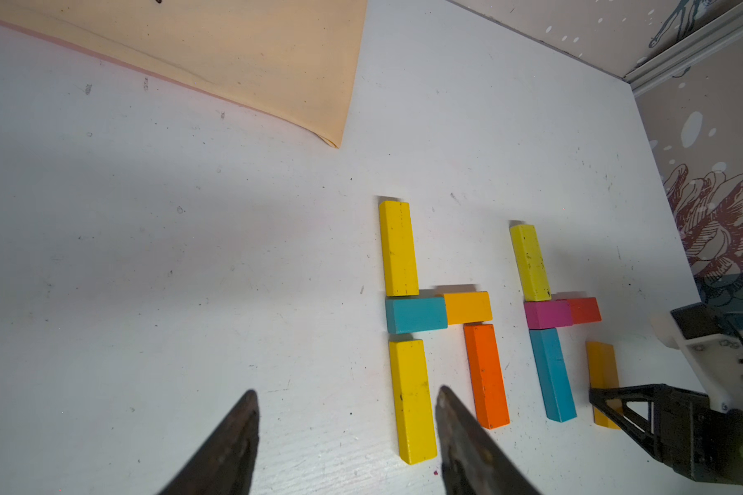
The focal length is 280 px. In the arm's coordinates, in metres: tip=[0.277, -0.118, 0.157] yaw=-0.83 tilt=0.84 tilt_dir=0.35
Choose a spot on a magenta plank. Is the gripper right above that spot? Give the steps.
Magenta plank: at (547, 313)
Going straight down, the gripper lands at: (276, 362)
Gap right in the picture: about 0.310 m
Gap up in the picture: about 0.039 m
Picture right, in the arm's axes = (cos(yaw), sin(yaw)) = (cos(-0.83), sin(-0.83)) = (0.675, -0.738)
Picture up, in the arm's axes = (-sin(yaw), cos(yaw)) = (0.738, 0.675)
Move = gap right * picture right + gap up * picture up = 0.310 * (0.675, -0.738) + 0.039 * (0.738, 0.675) = (0.238, -0.202) m
Target = tip + move = (0.277, -0.118) + (0.238, -0.202) = (0.515, -0.320) m
Distance to move = sqrt(0.238^2 + (-0.202)^2) = 0.312 m
Lined up (within 0.02 m)? 0.312 >= 0.02, so no
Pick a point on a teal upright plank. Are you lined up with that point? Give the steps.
Teal upright plank: at (552, 372)
Going straight down, the gripper lands at: (276, 362)
Gap right in the picture: about 0.302 m
Gap up in the picture: about -0.021 m
Picture right, in the arm's axes = (cos(yaw), sin(yaw)) = (cos(-0.83), sin(-0.83)) = (0.675, -0.738)
Picture up, in the arm's axes = (-sin(yaw), cos(yaw)) = (0.738, 0.675)
Move = gap right * picture right + gap up * picture up = 0.302 * (0.675, -0.738) + (-0.021) * (0.738, 0.675) = (0.188, -0.237) m
Target = tip + move = (0.277, -0.118) + (0.188, -0.237) = (0.465, -0.355) m
Distance to move = sqrt(0.188^2 + (-0.237)^2) = 0.303 m
Lined up (within 0.02 m)? 0.303 >= 0.02, so no
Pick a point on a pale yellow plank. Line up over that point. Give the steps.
Pale yellow plank: at (529, 261)
Going straight down, the gripper lands at: (276, 362)
Gap right in the picture: about 0.294 m
Gap up in the picture: about 0.097 m
Picture right, in the arm's axes = (cos(yaw), sin(yaw)) = (cos(-0.83), sin(-0.83)) = (0.675, -0.738)
Picture up, in the arm's axes = (-sin(yaw), cos(yaw)) = (0.738, 0.675)
Move = gap right * picture right + gap up * picture up = 0.294 * (0.675, -0.738) + 0.097 * (0.738, 0.675) = (0.270, -0.151) m
Target = tip + move = (0.277, -0.118) + (0.270, -0.151) = (0.547, -0.269) m
Distance to move = sqrt(0.270^2 + (-0.151)^2) = 0.309 m
Lined up before the move (within 0.02 m)? 0.309 >= 0.02, so no
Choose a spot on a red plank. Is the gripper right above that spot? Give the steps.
Red plank: at (585, 309)
Going straight down, the gripper lands at: (276, 362)
Gap right in the picture: about 0.380 m
Gap up in the picture: about 0.044 m
Picture right, in the arm's axes = (cos(yaw), sin(yaw)) = (cos(-0.83), sin(-0.83)) = (0.675, -0.738)
Picture up, in the arm's axes = (-sin(yaw), cos(yaw)) = (0.738, 0.675)
Move = gap right * picture right + gap up * picture up = 0.380 * (0.675, -0.738) + 0.044 * (0.738, 0.675) = (0.289, -0.251) m
Target = tip + move = (0.277, -0.118) + (0.289, -0.251) = (0.566, -0.369) m
Distance to move = sqrt(0.289^2 + (-0.251)^2) = 0.383 m
Lined up (within 0.02 m)? 0.383 >= 0.02, so no
